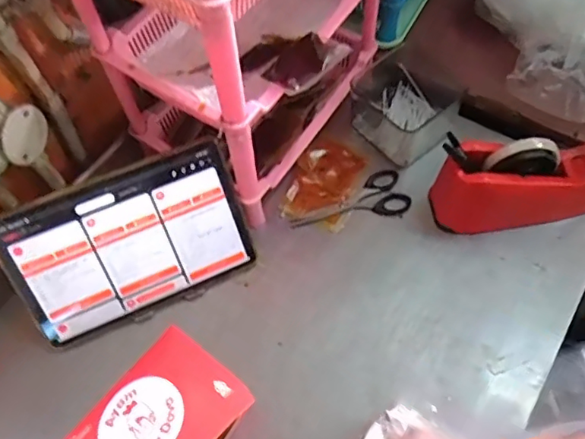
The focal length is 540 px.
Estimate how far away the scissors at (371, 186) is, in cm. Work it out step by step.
Opposite edges: (288, 215), (412, 201)
True span across the view: about 16.2 cm
Apparent span = sqrt((412 - 288)^2 + (215 - 201)^2) = 125 px
Distance from the camera = focal length * true span / apparent span = 540 * 16.2 / 125 = 70.0 cm
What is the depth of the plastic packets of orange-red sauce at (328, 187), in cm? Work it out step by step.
Opposite edges: (326, 138), (296, 216)
True span across the view: about 11.1 cm
Apparent span = sqrt((326 - 296)^2 + (216 - 138)^2) = 84 px
Distance from the camera = focal length * true span / apparent span = 540 * 11.1 / 84 = 71.4 cm
